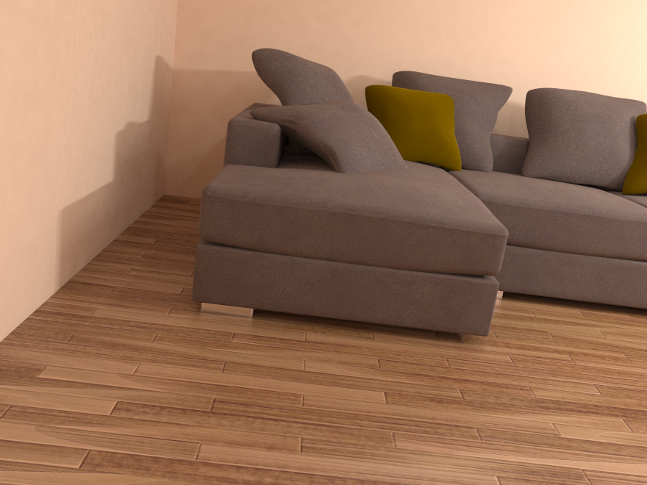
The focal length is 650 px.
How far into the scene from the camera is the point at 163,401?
205cm

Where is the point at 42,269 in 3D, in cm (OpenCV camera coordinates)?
(-111, 11, 258)

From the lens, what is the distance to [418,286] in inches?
107

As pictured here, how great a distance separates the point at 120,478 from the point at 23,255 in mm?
1069

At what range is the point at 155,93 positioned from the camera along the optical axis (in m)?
4.07

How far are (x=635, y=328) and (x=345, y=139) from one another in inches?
68.4

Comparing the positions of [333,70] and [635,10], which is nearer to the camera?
[333,70]

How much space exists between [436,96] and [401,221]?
1665mm

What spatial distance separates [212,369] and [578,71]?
3501 millimetres

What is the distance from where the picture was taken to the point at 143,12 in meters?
3.55

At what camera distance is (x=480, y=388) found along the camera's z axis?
243 cm

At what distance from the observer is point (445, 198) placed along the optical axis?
2881 mm

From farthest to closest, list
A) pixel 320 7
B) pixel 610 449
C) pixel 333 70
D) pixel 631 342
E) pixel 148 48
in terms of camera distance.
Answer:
pixel 320 7, pixel 333 70, pixel 148 48, pixel 631 342, pixel 610 449

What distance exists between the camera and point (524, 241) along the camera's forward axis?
10.9ft

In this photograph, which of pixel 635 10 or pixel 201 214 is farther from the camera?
pixel 635 10

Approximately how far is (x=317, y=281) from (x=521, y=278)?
4.13ft

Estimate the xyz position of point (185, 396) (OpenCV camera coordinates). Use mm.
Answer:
(-442, 494, 2097)

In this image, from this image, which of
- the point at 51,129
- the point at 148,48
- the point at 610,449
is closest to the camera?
the point at 610,449

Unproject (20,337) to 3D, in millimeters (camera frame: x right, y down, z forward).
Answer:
(-1083, 340, 2328)

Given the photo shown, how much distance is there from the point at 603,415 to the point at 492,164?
2009mm

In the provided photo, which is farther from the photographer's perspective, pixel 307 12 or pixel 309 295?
pixel 307 12

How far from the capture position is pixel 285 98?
363cm

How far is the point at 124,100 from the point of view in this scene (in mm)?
3412
